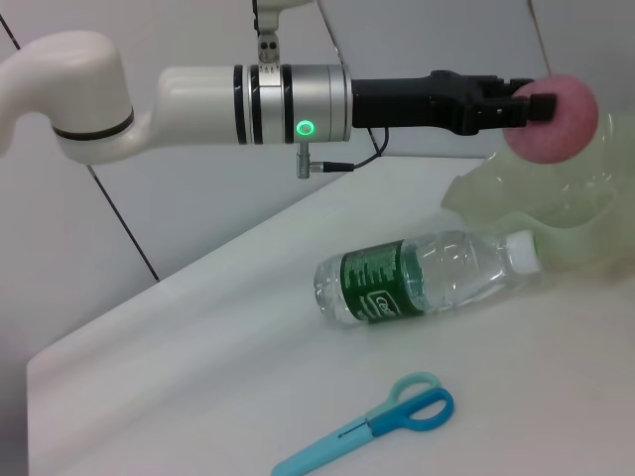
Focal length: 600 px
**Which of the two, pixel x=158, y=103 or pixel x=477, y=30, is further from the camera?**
Pixel x=477, y=30.

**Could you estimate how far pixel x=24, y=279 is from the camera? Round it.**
~32 inches.

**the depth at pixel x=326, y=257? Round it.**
~27 inches.

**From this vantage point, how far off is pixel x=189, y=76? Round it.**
~16 inches.

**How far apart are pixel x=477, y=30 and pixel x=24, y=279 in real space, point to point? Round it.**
~25 inches.

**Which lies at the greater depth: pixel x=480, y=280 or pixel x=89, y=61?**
Pixel x=480, y=280.

